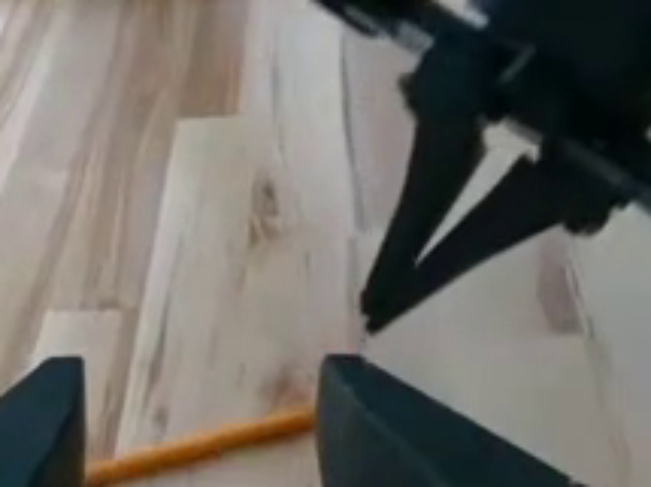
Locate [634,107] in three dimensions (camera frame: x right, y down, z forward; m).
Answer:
(0.080, -0.036, 0.280)

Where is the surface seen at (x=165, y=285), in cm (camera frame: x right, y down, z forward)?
(-7.2, 1.9, 43.5)

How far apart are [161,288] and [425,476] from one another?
364 mm

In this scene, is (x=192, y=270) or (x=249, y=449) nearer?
(x=249, y=449)

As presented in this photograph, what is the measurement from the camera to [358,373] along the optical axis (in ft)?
0.334

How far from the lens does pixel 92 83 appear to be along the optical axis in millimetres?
567

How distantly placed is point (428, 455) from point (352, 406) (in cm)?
1.2

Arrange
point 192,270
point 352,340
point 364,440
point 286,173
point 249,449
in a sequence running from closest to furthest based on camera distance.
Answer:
point 364,440, point 249,449, point 352,340, point 192,270, point 286,173

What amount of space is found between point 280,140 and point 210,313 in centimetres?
12.6

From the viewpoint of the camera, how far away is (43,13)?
639 mm

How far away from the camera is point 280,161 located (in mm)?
498

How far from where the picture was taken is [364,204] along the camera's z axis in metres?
0.469

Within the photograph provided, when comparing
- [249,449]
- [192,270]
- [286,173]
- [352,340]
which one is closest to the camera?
[249,449]

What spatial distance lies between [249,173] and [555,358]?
0.579 ft

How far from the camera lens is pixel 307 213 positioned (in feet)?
1.534

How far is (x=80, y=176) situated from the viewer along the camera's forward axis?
501mm

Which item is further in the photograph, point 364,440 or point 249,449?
point 249,449

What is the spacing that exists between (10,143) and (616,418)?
33.7 centimetres

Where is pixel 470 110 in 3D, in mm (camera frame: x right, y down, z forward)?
(39, -37, 288)

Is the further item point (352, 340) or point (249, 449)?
point (352, 340)

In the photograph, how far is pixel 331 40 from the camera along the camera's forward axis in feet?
1.913

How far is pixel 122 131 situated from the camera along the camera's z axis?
529 mm

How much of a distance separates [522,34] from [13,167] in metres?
0.319
